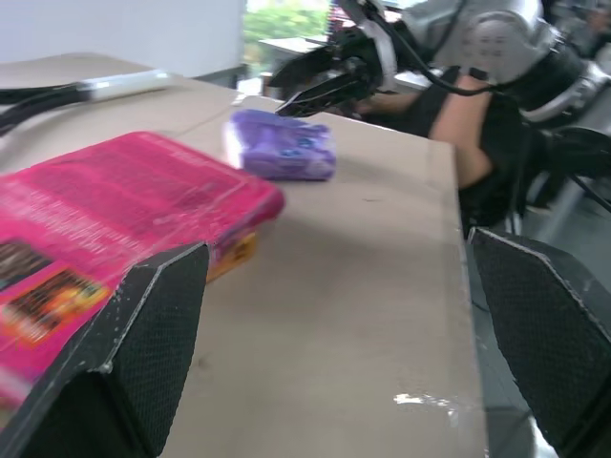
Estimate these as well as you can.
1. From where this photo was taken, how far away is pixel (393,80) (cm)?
34.2 centimeters
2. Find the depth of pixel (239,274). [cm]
29.0 centimeters
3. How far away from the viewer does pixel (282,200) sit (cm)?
31.7 centimeters
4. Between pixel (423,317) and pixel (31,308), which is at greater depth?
pixel (423,317)
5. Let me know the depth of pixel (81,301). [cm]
18.8 centimeters
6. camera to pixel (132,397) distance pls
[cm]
6.0 centimeters
